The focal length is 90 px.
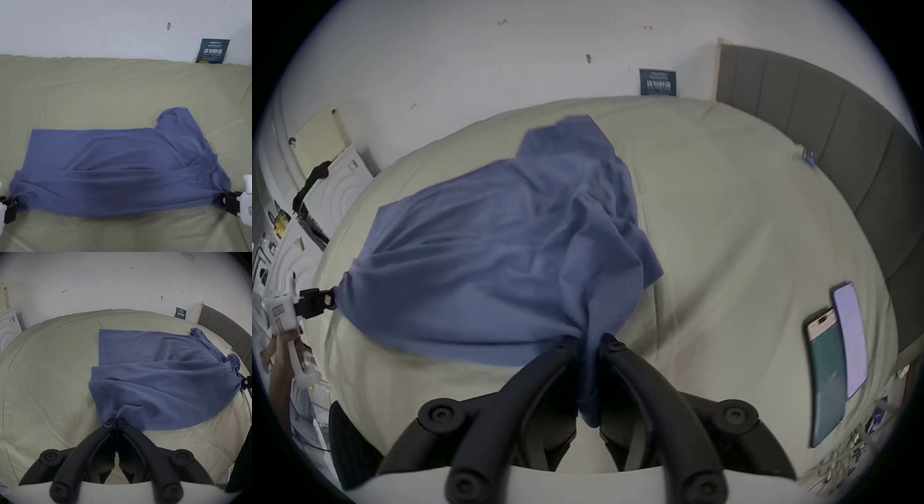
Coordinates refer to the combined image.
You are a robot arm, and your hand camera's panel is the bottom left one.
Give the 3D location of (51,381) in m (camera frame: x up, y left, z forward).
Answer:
(-0.007, 0.141, 0.139)

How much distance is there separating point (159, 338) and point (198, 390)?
189 mm

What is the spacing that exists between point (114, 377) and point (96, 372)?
1.49 inches

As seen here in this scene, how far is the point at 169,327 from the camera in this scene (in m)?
0.398

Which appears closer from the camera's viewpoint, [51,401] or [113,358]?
[51,401]

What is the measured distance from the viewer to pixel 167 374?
0.549 ft

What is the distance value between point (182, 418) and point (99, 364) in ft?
0.586

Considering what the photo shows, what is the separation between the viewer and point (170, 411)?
12.9cm

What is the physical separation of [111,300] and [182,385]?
0.948 meters

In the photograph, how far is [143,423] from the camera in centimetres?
12.0

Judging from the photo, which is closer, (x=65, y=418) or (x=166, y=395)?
(x=65, y=418)

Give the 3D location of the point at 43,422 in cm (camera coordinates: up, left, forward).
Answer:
(-6.9, 12.3, 9.3)

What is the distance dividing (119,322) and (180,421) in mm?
410

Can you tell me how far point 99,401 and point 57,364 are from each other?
0.441 feet

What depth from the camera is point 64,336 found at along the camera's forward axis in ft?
0.848

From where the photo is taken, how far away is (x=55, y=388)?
13.2 cm

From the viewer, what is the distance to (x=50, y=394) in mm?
123

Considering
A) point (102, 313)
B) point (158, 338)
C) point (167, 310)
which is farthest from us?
point (167, 310)

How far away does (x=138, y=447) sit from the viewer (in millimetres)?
59

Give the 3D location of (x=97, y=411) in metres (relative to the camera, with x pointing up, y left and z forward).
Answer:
(-0.048, 0.039, 0.121)

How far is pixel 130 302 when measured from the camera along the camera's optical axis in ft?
2.380

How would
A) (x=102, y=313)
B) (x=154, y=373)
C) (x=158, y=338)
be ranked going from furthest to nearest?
(x=102, y=313), (x=158, y=338), (x=154, y=373)
